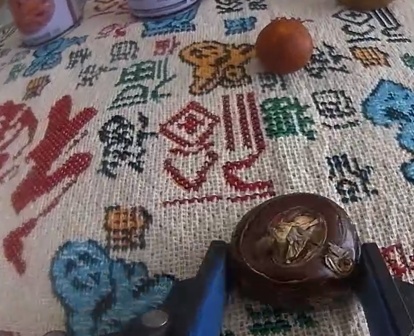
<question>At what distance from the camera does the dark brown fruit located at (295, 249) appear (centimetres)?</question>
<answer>10.3</answer>
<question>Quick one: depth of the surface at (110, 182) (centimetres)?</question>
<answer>16.2</answer>
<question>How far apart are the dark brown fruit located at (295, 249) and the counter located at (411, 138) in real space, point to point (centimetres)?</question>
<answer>8.9</answer>
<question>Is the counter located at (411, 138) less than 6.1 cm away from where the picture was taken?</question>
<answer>Nope</answer>
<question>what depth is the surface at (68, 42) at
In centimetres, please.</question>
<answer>26.2</answer>
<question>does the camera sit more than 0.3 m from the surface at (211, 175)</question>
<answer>Nope</answer>
